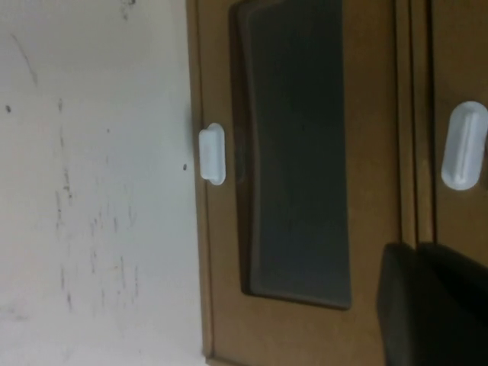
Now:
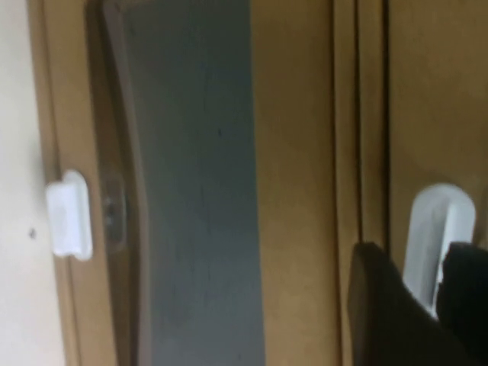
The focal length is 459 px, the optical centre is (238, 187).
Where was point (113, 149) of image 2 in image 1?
[242, 108]
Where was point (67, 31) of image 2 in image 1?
[214, 31]
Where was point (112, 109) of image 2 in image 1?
[242, 81]
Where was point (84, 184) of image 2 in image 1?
[222, 131]
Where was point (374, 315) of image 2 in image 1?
on the gripper
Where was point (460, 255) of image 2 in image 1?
on the gripper
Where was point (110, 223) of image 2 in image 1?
[238, 159]
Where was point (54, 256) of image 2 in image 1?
[196, 186]
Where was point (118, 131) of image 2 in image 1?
[245, 96]
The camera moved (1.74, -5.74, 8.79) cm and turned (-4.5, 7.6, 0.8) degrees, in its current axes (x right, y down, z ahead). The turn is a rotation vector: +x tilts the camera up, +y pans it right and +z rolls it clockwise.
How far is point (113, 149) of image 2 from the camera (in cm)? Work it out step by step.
Match in image 1: (242, 108)
Lens distortion: small
Corrected for the turn = (242, 108) rotated by (4.5, -7.6, -0.8) degrees = (179, 70)
Disparity in y = 70 - 149 = -79 px
Pixels from centre = 70 - 187 = -117 px
Depth = (focal length * move down - pixels from centre * move ahead) / disparity = (459 * (-5.74) - (-117) * 8.79) / (-79) = (-2634.66 - (-1028.43)) / (-79) = -1606.23 / (-79) = 20.3 cm
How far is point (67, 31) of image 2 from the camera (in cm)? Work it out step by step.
Match in image 1: (214, 31)
Lens distortion: small
Corrected for the turn = (214, 31) rotated by (4.5, -7.6, -0.8) degrees = (148, -13)
Disparity in x = 148 - 67 = 81 px
Pixels from centre = 148 - 238 = -90 px
Depth = (focal length * move right - pixels from centre * move ahead) / disparity = (459 * 1.74 - (-90) * 8.79) / 81 = (798.66 - (-791.1)) / 81 = 1589.76 / 81 = 19.6 cm
